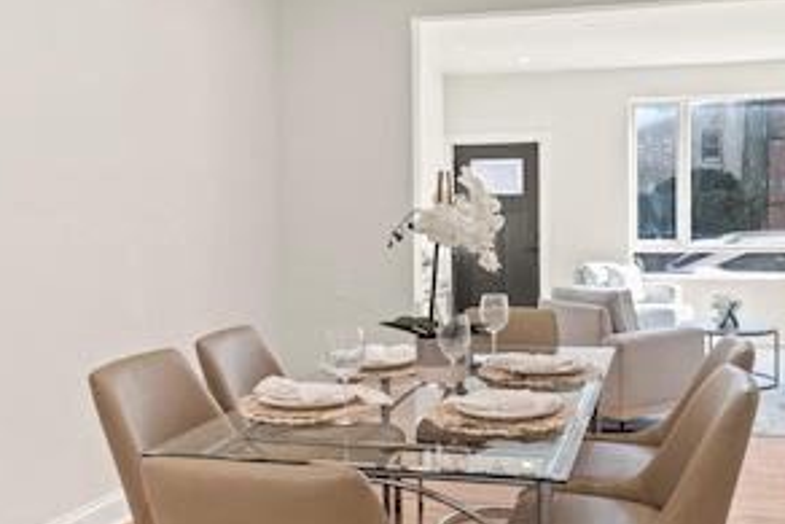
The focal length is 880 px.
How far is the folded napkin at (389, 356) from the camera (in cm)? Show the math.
Edges: (364, 356), (416, 355)
Real size ≈ 17.0 cm
Size in pixels = √((416 - 364)² + (356 - 355)²) = 52 px
Distance = focal length · real size / size in pixels = 880 · 17.0 / 52 = 287.7 cm
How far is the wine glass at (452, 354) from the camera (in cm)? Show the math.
Edges: (454, 315), (453, 393)
Real size ≈ 22.2 cm
Size in pixels = √((454 - 453)² + (393 - 315)²) = 78 px
Distance = focal length · real size / size in pixels = 880 · 22.2 / 78 = 250.5 cm
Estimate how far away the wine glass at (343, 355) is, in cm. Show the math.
Edges: (347, 326), (347, 384)
Real size ≈ 15.4 cm
Size in pixels = 384 - 326 = 58 px
Distance = focal length · real size / size in pixels = 880 · 15.4 / 58 = 233.7 cm
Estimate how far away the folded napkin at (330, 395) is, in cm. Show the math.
Edges: (252, 390), (391, 402)
Real size ≈ 36.2 cm
Size in pixels = √((391 - 252)² + (402 - 390)²) = 140 px
Distance = focal length · real size / size in pixels = 880 · 36.2 / 140 = 227.5 cm
